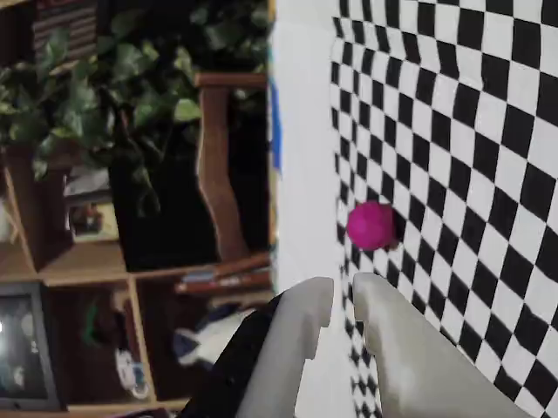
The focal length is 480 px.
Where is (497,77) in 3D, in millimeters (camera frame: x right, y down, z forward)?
(83, -58, 195)

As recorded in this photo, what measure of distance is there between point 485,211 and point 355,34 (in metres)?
0.185

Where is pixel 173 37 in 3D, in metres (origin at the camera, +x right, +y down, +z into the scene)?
(-0.297, -0.359, 0.925)

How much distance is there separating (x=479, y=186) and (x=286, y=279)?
46.9cm

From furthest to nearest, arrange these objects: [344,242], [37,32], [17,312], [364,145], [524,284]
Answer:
1. [17,312]
2. [37,32]
3. [344,242]
4. [364,145]
5. [524,284]

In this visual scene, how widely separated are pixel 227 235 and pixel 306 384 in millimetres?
318

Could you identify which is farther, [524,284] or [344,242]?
[344,242]

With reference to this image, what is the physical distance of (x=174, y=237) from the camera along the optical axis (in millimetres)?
1171

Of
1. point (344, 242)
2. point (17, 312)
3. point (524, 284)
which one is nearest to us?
point (524, 284)

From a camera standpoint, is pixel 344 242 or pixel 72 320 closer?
pixel 344 242

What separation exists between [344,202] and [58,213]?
4.301ft

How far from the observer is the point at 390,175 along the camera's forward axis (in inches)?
12.55

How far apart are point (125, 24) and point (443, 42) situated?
84.9 centimetres

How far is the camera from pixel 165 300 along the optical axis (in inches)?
57.53

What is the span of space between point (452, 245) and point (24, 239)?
51.67 inches

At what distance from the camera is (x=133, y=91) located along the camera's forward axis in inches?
35.87

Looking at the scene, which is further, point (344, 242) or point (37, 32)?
point (37, 32)

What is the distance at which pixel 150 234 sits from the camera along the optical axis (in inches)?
44.91

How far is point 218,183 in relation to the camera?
843mm

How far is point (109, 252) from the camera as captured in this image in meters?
1.345

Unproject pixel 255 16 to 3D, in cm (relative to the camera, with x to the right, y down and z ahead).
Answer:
(-12.4, -40.7, 95.7)

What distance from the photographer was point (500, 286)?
8.34 inches

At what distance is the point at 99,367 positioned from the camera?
137.7 centimetres
